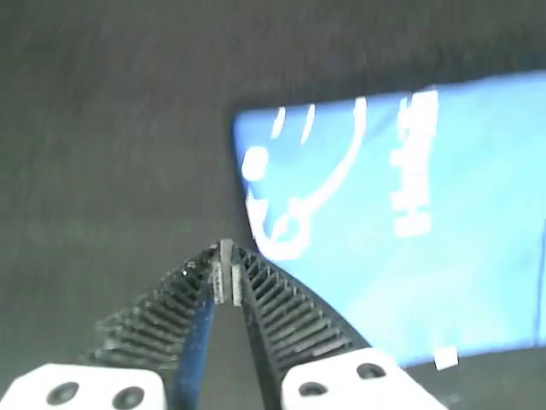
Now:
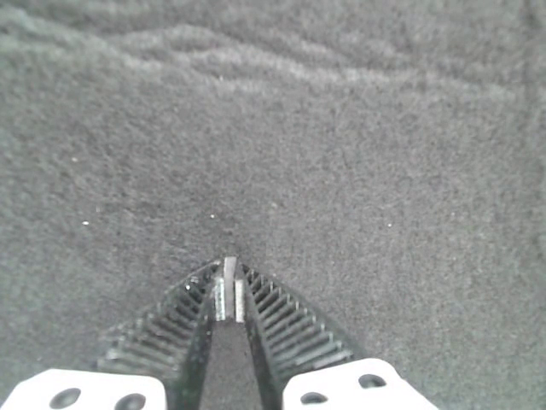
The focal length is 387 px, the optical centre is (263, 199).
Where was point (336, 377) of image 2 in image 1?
on the gripper
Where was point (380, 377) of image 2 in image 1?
on the gripper
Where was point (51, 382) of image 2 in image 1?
on the gripper
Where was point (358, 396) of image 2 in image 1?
on the gripper
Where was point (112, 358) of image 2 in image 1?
on the gripper
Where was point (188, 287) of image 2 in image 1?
on the gripper
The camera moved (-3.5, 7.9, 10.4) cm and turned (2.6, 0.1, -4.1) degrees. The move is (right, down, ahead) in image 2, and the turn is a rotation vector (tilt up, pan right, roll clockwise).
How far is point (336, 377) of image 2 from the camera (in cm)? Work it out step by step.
Match in image 1: it moves with the camera, so can't triangulate
Depth by eye ≈ 7.4 cm
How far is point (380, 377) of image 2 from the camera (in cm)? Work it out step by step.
Match in image 1: it moves with the camera, so can't triangulate
Depth by eye ≈ 7.5 cm
